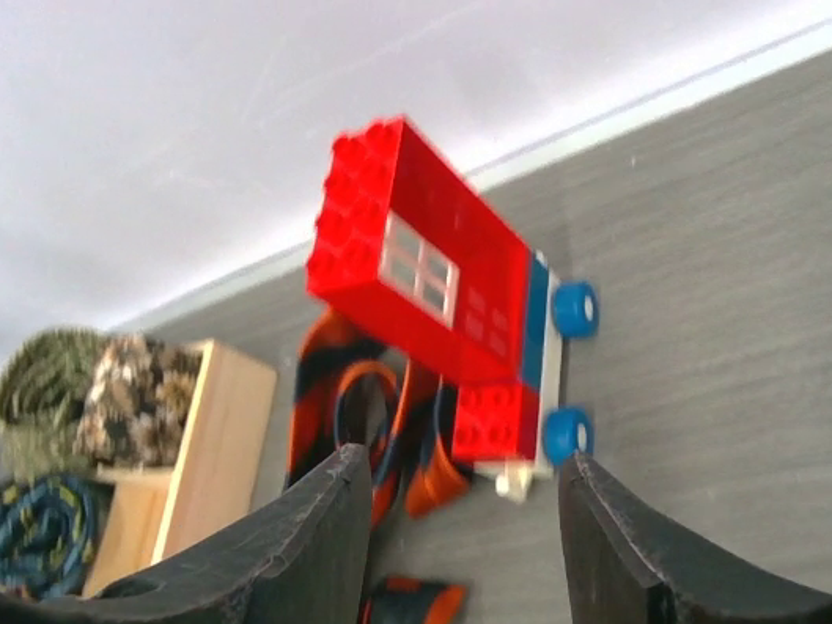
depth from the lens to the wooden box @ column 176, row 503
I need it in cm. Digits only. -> 36.6
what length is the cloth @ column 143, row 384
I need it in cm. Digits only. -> 7.1
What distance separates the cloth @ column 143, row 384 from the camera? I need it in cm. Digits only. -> 37.2
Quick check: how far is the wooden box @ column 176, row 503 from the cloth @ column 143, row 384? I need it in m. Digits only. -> 0.068
